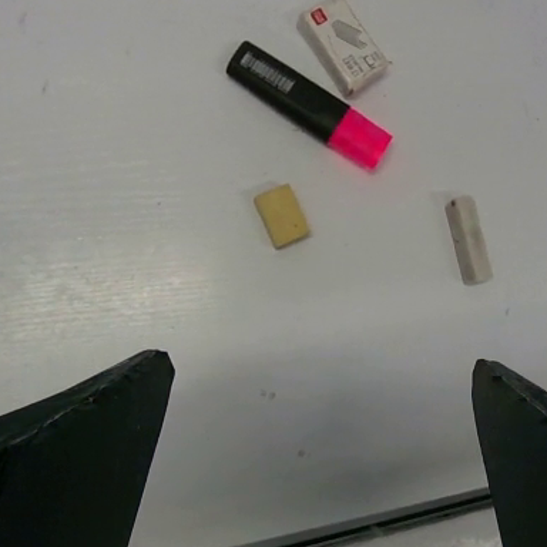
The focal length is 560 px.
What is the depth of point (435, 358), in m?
0.35
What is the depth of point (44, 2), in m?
0.31
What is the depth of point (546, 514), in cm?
9.6
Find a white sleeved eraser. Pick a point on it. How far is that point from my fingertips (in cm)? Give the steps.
Where the fingertips would meet: pixel (317, 368), depth: about 14.9 cm
White sleeved eraser: pixel (332, 29), depth: about 33.3 cm
Forward = object depth - fingertip depth = 33.3 - 14.9 = 18.4 cm
Right of the fingertips: about 0.1 cm
Down from the fingertips: about -18.2 cm
Total distance = sqrt(forward^2 + right^2 + down^2) = sqrt(18.4^2 + 0.1^2 + (-18.2)^2) = 25.9 cm
